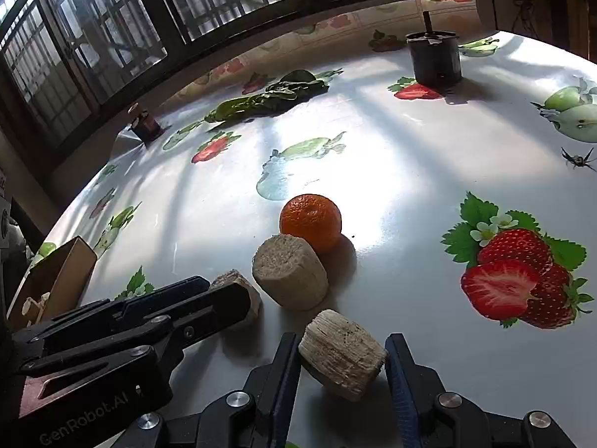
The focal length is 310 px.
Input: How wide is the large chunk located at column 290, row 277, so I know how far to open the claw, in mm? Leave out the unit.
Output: 42
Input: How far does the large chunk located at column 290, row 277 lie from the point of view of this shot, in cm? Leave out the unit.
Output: 13.5
